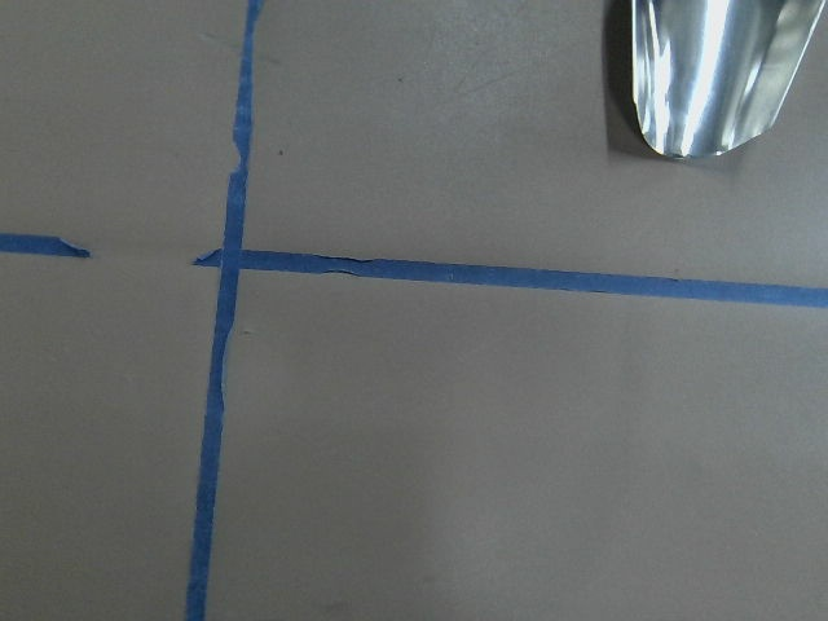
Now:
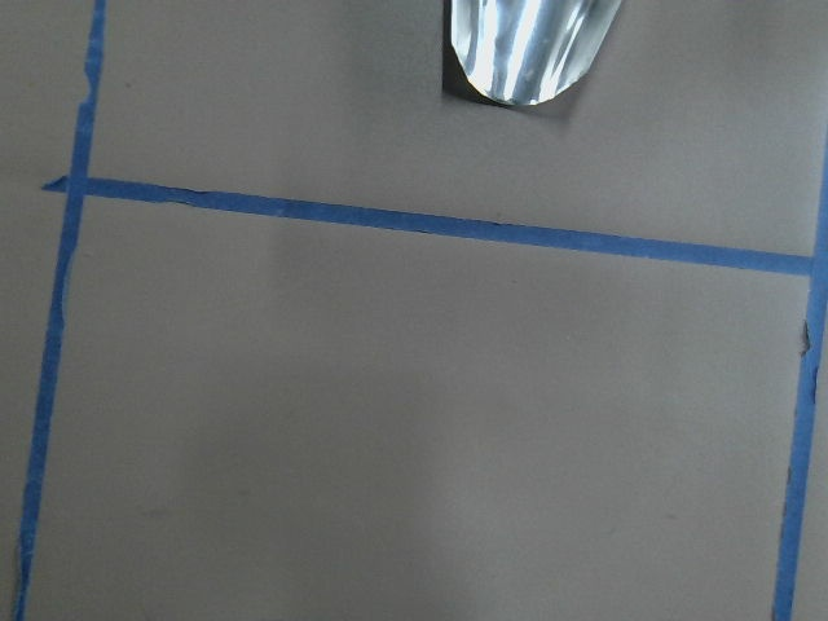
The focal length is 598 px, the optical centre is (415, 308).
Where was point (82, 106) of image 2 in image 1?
[232, 177]
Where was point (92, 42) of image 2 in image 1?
[240, 109]
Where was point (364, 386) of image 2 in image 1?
[548, 456]
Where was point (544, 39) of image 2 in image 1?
[721, 92]
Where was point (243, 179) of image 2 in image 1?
[409, 245]
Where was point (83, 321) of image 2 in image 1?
[244, 403]
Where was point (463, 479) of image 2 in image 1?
[659, 549]
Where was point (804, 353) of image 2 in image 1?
out of view
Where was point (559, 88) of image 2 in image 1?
[737, 141]
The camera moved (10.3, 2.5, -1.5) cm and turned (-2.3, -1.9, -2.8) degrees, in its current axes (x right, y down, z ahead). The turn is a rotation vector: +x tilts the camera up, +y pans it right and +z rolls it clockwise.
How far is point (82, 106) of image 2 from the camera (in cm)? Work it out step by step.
Match in image 1: (232, 177)
Lens distortion: small
Without the rotation = (232, 177) rotated by (2.3, 1.9, 2.8) degrees = (259, 145)
Parallax in x = 259 - 82 = 177 px
Pixels from centre = 259 - 415 = -156 px
Depth = (focal length * move right - pixels from centre * move ahead) / parallax = (598 * 10.3 - (-156) * (-1.5)) / 177 = (6159.4 - 234) / 177 = 5925.4 / 177 = 33.5 cm
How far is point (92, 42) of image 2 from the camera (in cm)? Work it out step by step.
Match in image 1: (240, 109)
Lens distortion: small
Without the rotation = (240, 109) rotated by (2.3, 1.9, 2.8) degrees = (269, 76)
Parallax in x = 269 - 92 = 177 px
Pixels from centre = 269 - 415 = -146 px
Depth = (focal length * move right - pixels from centre * move ahead) / parallax = (598 * 10.3 - (-146) * (-1.5)) / 177 = (6159.4 - 219) / 177 = 5940.4 / 177 = 33.6 cm
